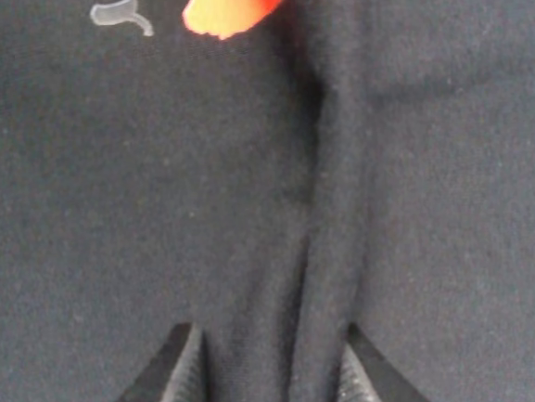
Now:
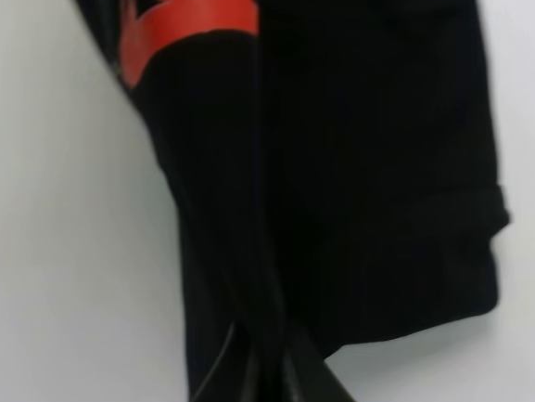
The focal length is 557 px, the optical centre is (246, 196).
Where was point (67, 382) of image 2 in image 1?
out of view
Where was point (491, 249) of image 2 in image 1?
out of view
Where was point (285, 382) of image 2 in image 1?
on the gripper
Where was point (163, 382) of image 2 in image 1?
out of view
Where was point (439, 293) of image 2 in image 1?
out of view
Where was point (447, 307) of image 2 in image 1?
out of view
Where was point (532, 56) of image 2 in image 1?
out of view
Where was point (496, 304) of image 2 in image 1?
out of view
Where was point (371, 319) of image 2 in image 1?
out of view
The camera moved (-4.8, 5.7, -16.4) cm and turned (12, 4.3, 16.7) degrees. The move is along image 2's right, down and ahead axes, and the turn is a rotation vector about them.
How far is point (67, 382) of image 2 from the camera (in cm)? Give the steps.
Same point in image 1: out of view, so can't triangulate
Depth ≈ 26.5 cm
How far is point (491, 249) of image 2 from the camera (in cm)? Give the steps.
Same point in image 1: out of view, so can't triangulate
Depth ≈ 28.2 cm
